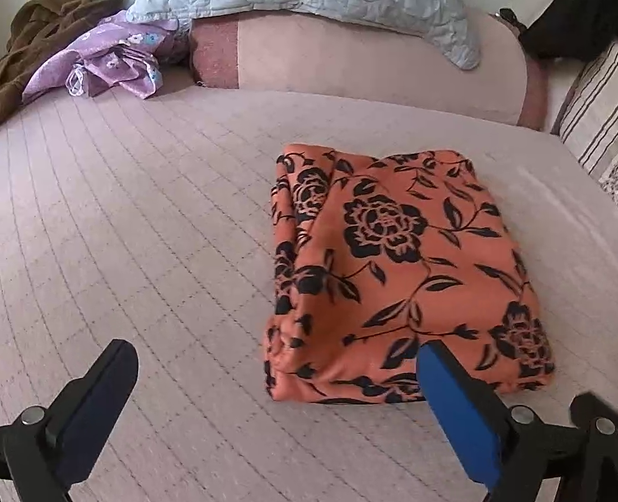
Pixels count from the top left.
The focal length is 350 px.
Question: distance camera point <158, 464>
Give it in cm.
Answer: 16.4 centimetres.

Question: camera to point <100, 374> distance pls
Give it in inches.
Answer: 3.0 inches.

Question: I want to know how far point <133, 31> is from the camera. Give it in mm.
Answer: 474 millimetres.

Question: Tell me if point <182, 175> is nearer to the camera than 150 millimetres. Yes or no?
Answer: No.

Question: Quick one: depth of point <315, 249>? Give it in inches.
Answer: 9.3 inches.

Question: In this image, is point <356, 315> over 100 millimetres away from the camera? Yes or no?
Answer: Yes.

